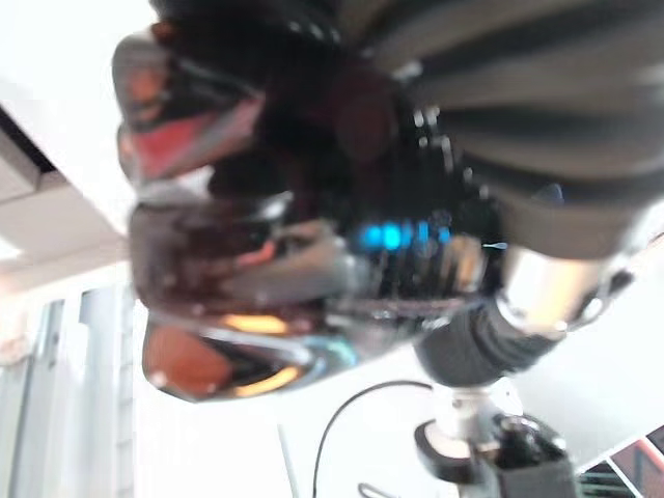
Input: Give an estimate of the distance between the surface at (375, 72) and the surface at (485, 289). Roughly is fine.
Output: Best guess: 7 cm.
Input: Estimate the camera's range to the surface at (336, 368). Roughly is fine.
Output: Around 9 cm.
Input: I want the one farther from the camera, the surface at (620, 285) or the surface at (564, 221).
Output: That would be the surface at (620, 285).
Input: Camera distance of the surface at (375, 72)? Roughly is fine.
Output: It's roughly 7 cm from the lens.
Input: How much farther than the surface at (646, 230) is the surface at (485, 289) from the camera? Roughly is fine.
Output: About 3 cm.
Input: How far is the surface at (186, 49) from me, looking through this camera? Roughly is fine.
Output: It's about 6 cm away.
